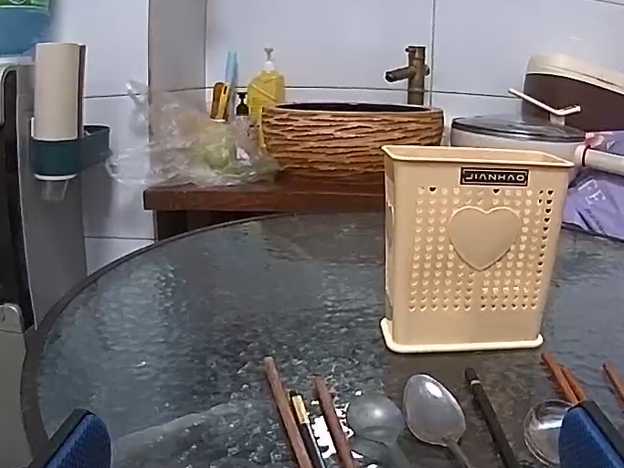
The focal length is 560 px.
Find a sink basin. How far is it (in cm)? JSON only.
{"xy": [314, 138], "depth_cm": 104.5}
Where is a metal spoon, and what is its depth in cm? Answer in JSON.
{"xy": [436, 419], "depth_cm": 33.3}
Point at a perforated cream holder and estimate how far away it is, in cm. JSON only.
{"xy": [471, 221], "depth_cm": 41.1}
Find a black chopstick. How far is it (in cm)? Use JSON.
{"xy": [476, 390], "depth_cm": 37.9}
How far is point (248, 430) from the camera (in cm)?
34.0
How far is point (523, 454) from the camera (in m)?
0.316
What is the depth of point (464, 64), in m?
1.388
